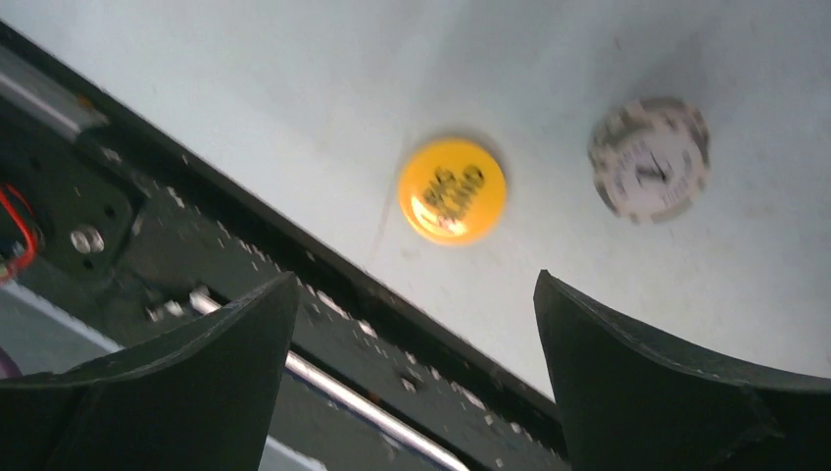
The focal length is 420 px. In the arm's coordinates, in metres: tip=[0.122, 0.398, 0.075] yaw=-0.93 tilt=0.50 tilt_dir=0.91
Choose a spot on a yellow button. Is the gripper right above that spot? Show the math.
Yellow button: at (451, 183)
Spot straight below the gripper: (432, 222)
Offset right in the image ≈ 0.009 m
Offset up in the image ≈ 0.019 m
Image right, in the arm's axes = (cos(yaw), sin(yaw)) = (cos(-0.93), sin(-0.93)) = (0.598, -0.802)
Image up, in the arm's axes = (-sin(yaw), cos(yaw)) = (0.802, 0.598)
Move = offset right × image right + offset up × image up = 0.009 × (0.598, -0.802) + 0.019 × (0.802, 0.598) = (0.021, 0.004) m
Goal = tip + move = (0.122, 0.398) + (0.021, 0.004) = (0.143, 0.402) m
Distance to move = √(0.021² + 0.004²) = 0.021 m
Lined up (within 0.02 m)? 0.021 ≥ 0.02, so no
